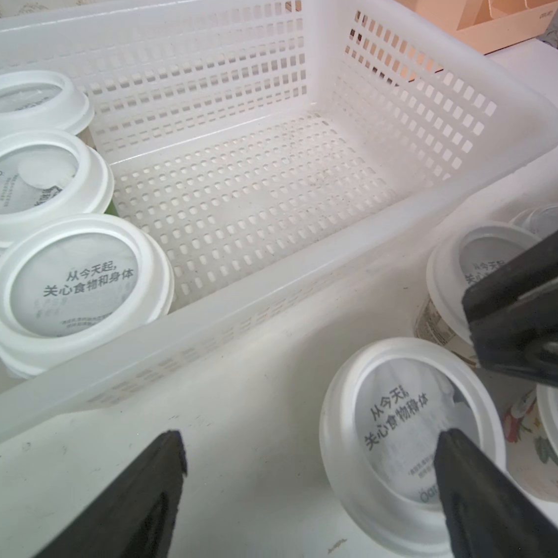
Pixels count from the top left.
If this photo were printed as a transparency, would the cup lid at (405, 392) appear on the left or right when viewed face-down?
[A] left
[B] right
A
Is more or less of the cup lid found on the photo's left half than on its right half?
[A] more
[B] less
B
